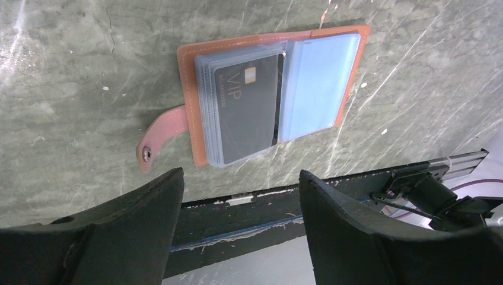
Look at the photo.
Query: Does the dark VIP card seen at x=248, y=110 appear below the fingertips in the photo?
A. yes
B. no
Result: B. no
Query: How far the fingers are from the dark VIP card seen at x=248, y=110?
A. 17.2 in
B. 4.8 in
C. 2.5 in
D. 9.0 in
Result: C. 2.5 in
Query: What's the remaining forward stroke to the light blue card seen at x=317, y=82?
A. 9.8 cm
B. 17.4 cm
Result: A. 9.8 cm
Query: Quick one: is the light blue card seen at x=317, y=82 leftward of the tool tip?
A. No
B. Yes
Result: A. No
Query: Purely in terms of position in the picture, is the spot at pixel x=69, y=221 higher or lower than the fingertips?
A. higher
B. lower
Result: B. lower
